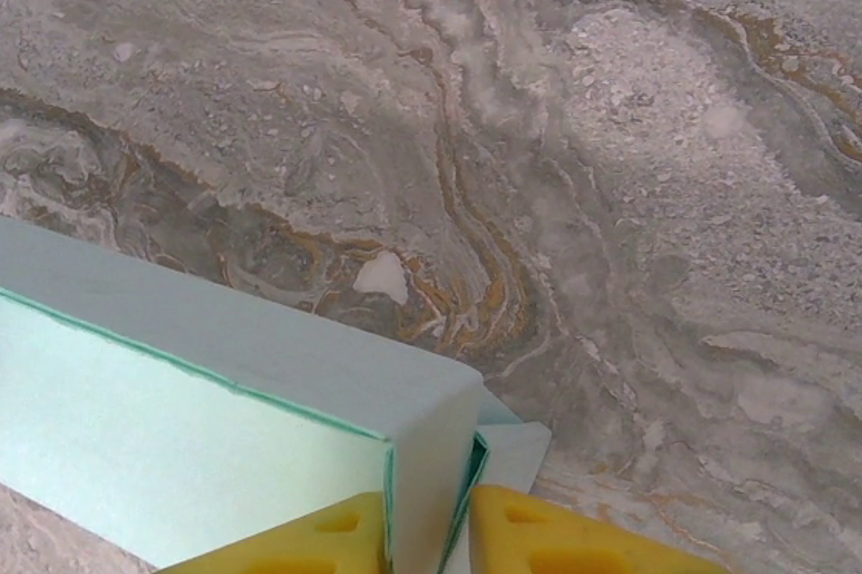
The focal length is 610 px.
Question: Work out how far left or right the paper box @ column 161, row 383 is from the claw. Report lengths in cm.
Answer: left 4.6

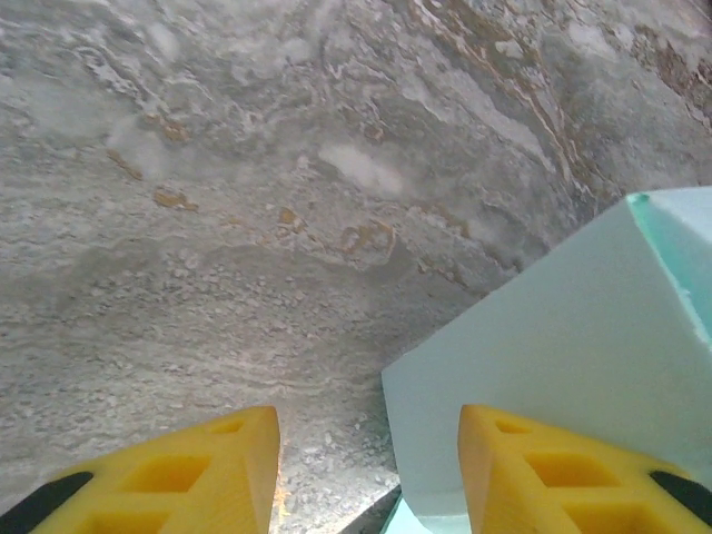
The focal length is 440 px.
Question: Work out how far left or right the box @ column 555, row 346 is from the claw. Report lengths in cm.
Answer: right 3.7

